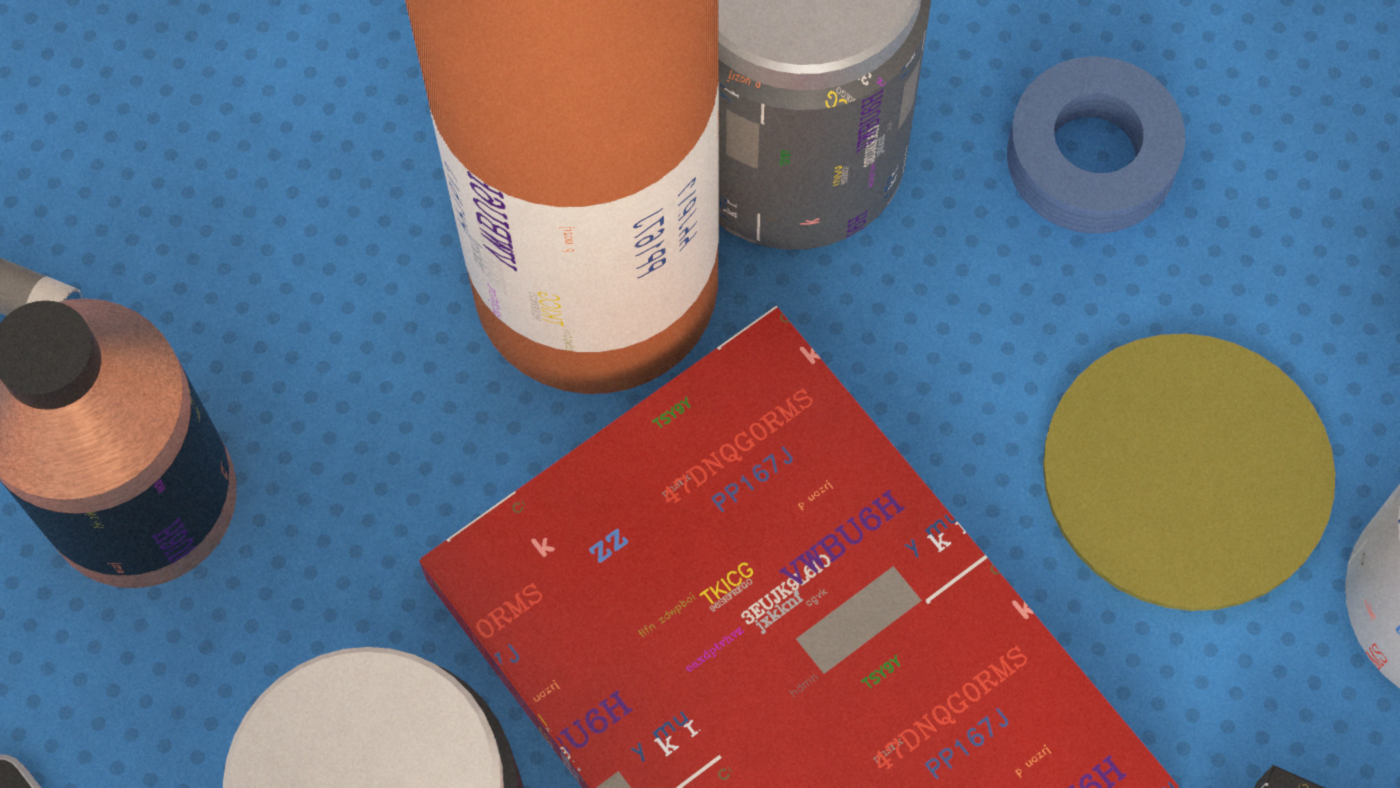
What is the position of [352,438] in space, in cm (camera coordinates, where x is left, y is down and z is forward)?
(12.2, 1.6, 88.6)

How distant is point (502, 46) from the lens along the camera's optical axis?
66.9 centimetres

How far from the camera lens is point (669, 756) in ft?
2.688

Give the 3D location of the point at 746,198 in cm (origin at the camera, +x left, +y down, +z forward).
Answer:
(-1.6, -6.7, 87.3)

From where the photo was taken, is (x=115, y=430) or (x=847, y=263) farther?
(x=847, y=263)

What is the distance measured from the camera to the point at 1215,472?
87.5 centimetres

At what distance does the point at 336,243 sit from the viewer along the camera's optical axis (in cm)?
91.2

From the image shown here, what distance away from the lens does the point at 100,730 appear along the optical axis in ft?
2.786

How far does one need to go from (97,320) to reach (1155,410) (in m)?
0.361

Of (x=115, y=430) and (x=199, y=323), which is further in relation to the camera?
(x=199, y=323)

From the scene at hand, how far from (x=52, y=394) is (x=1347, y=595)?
42.9cm

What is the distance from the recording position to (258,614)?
2.832 feet

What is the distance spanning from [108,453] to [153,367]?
0.031 metres

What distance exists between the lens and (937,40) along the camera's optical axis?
940 millimetres

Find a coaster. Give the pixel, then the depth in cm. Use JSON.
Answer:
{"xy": [1189, 472], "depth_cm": 87.5}

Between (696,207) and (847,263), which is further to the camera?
(847,263)

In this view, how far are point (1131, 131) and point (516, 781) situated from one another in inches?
13.63

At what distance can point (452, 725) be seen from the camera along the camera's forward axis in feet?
2.390
